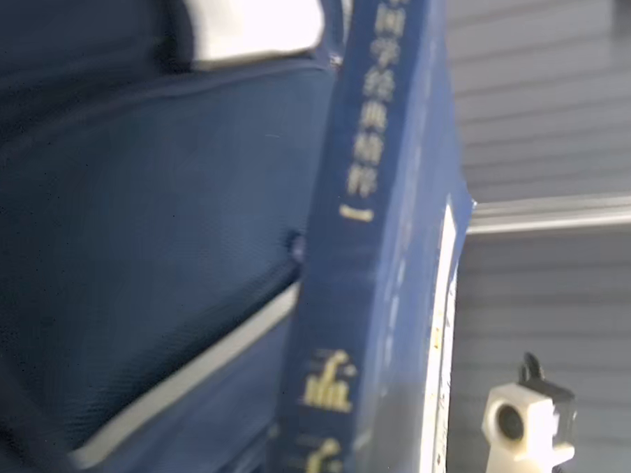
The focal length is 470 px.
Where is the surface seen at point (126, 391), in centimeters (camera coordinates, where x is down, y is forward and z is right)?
(5.6, 19.4, -6.9)

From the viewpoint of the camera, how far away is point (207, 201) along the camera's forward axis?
22.6 cm

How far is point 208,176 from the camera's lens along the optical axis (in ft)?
0.746

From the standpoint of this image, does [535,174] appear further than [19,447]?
Yes

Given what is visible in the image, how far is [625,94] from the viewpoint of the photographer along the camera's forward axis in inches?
22.80

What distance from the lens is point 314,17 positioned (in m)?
0.314

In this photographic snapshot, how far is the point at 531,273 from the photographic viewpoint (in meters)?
0.799

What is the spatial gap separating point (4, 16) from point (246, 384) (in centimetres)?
15.6

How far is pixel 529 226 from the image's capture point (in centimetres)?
82.8

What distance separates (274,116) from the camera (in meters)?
0.265

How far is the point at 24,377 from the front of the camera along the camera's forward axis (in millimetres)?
168

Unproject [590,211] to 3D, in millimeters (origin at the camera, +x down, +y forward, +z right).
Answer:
(-47, 778, 499)

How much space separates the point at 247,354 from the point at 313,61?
16.8 centimetres

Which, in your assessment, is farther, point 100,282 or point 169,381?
point 169,381

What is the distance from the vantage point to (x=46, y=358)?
17.2cm

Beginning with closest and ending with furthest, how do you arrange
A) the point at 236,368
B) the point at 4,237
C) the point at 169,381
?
the point at 4,237 → the point at 169,381 → the point at 236,368

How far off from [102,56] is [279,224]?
4.23 inches

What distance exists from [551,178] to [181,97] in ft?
2.375

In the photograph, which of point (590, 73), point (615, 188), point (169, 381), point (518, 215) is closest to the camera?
point (169, 381)

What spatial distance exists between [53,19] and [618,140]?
71.7 centimetres

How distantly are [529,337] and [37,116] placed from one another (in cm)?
77.6

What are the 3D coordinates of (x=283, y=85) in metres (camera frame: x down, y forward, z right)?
(-0.074, 0.272, -0.013)

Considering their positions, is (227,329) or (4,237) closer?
(4,237)
